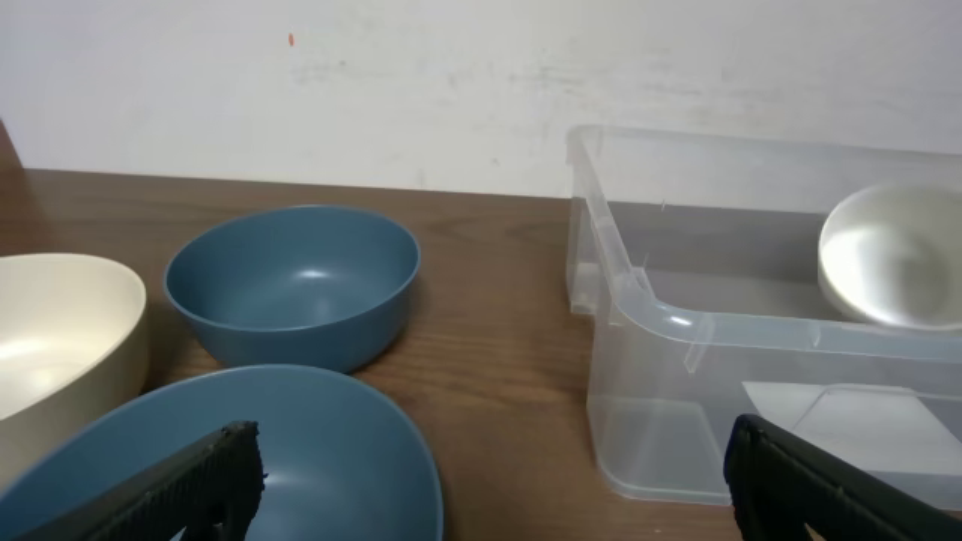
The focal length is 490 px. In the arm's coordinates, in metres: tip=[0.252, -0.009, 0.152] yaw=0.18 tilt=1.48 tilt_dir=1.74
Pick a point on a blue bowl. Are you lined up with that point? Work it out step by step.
Blue bowl: at (338, 463)
Going straight down, the gripper lands: below the image
Offset right in the image ≈ -0.064 m
Offset up in the image ≈ 0.103 m
Image right, in the arm's axes = (cos(yaw), sin(yaw)) = (cos(0.18), sin(0.18)) = (0.984, 0.179)
Image up, in the arm's axes = (-sin(yaw), cos(yaw)) = (-0.179, 0.984)
Move = offset right × image right + offset up × image up = -0.064 × (0.984, 0.179) + 0.103 × (-0.179, 0.984) = (-0.081, 0.090) m
Goal = tip + move = (0.252, -0.009) + (-0.081, 0.090) = (0.171, 0.081) m
Distance to move = √((-0.081)² + 0.090²) = 0.121 m
Lined up (within 0.02 m)? 0.121 ≥ 0.02, so no
